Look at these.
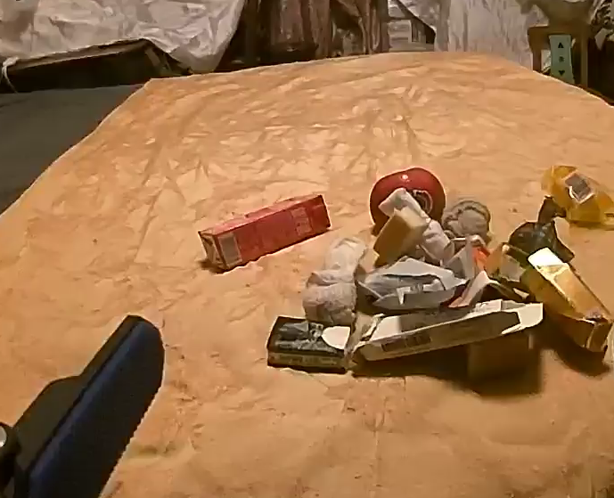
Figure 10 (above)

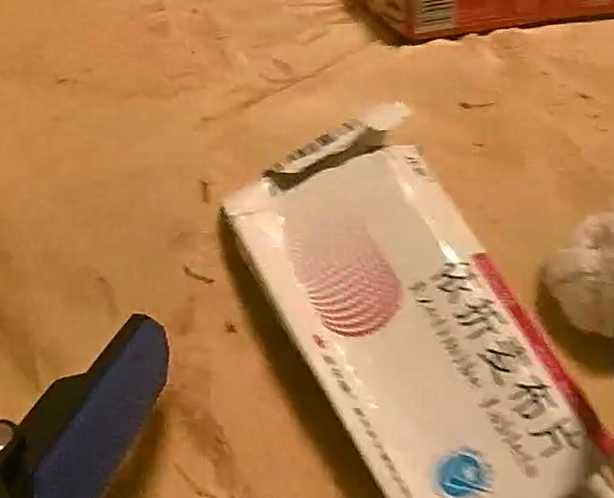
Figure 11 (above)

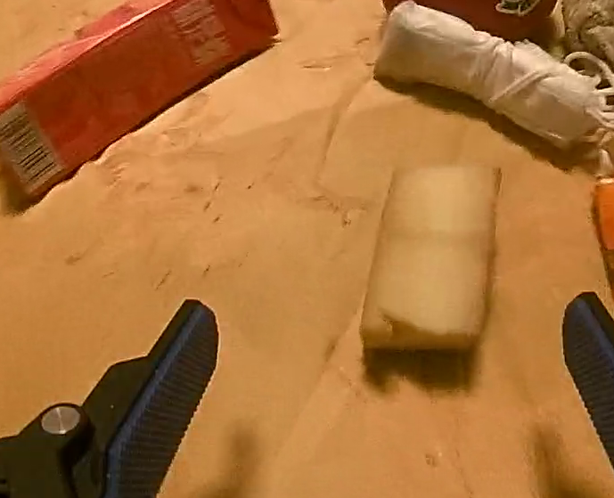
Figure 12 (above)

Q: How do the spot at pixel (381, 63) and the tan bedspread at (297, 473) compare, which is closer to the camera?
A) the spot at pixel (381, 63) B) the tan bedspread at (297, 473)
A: B)
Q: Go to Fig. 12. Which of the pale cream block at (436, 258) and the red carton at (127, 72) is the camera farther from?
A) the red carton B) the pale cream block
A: A)
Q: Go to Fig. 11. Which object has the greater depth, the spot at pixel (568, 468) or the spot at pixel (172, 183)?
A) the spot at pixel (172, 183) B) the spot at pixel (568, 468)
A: A)
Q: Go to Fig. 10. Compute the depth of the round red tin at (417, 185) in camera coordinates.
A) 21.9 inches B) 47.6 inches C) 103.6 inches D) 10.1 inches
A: A)
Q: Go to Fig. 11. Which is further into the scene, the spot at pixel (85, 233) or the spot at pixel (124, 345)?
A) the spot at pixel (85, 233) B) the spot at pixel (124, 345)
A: A)
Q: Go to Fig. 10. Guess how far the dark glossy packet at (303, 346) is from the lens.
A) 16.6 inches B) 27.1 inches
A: A)
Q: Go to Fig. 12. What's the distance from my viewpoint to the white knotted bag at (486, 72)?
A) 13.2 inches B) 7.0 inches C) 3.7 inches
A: B)
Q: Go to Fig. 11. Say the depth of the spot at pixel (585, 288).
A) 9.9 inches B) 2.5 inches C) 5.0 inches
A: C)
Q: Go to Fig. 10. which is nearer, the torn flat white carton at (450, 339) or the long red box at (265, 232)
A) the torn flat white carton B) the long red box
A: A)
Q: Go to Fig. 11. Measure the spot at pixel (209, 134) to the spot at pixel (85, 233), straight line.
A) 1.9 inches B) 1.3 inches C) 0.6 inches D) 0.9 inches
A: A)
